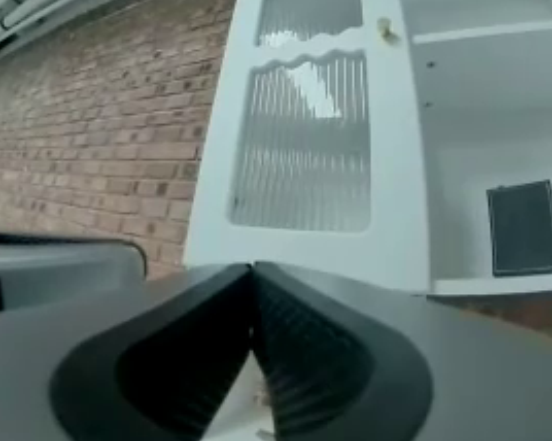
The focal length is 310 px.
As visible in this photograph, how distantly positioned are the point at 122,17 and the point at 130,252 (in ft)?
5.328

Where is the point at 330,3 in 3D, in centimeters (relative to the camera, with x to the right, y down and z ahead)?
(9.6, -34.8, 42.0)

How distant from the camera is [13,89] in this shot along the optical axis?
5.114ft

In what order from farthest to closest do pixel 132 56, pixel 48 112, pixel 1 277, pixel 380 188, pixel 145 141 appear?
pixel 48 112 → pixel 132 56 → pixel 145 141 → pixel 380 188 → pixel 1 277

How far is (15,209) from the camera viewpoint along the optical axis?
1.180m

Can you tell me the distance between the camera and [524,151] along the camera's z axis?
0.492 m

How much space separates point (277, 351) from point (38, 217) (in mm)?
1363

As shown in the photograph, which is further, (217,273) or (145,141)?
(145,141)

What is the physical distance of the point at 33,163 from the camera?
1.199m

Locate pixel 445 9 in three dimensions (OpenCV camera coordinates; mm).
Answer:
(418, -466, 566)

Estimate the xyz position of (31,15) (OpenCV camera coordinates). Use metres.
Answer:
(-1.611, -1.198, 1.368)

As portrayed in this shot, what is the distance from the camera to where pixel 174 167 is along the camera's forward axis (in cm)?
86.8

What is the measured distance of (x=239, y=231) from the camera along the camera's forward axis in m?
0.398

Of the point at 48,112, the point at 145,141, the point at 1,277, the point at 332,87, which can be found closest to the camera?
the point at 1,277

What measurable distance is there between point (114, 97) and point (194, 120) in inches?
18.23

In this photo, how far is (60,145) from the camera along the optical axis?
1.136m

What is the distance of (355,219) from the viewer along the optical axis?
14.22 inches

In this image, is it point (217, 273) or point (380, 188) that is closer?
point (217, 273)

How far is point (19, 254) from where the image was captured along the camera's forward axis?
0.302ft

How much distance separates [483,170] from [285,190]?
39.6 cm

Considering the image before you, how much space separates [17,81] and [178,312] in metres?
2.440

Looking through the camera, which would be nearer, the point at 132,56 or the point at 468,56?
the point at 468,56

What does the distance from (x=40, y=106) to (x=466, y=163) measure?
6.055 feet
